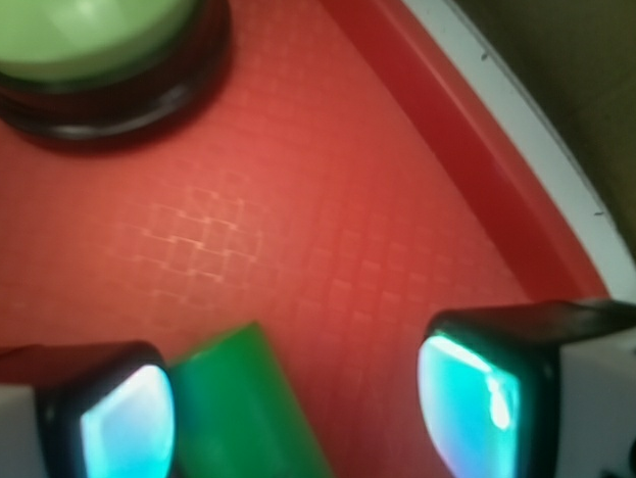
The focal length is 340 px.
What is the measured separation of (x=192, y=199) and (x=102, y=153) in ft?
0.110

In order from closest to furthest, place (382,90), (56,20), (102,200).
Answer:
1. (56,20)
2. (102,200)
3. (382,90)

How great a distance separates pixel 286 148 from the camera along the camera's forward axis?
0.382 feet

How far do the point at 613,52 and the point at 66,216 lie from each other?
204 mm

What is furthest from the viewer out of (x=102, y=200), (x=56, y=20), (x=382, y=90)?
(x=382, y=90)

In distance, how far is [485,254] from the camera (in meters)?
0.121

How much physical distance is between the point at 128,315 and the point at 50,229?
3.7cm

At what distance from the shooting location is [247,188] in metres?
0.110

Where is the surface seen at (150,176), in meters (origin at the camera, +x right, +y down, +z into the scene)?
(-0.054, -0.020, 0.105)

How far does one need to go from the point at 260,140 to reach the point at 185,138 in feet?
0.083

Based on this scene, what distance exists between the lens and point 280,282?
0.105 m

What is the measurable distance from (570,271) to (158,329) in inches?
5.18

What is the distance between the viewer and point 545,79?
0.469 ft

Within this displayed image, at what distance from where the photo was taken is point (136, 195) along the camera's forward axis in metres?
0.103

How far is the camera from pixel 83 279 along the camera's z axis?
9.4 centimetres

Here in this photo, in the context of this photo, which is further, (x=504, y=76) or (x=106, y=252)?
(x=504, y=76)

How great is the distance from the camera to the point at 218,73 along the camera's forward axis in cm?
11.9

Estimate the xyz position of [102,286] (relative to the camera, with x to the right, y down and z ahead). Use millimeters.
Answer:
(-64, 14, 95)

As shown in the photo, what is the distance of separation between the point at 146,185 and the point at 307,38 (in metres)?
0.084

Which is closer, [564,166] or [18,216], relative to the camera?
[18,216]

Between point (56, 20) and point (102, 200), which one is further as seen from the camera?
point (102, 200)

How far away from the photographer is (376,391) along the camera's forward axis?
10.3 cm

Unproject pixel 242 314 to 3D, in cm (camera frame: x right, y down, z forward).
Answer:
(-2.3, 2.3, 10.0)
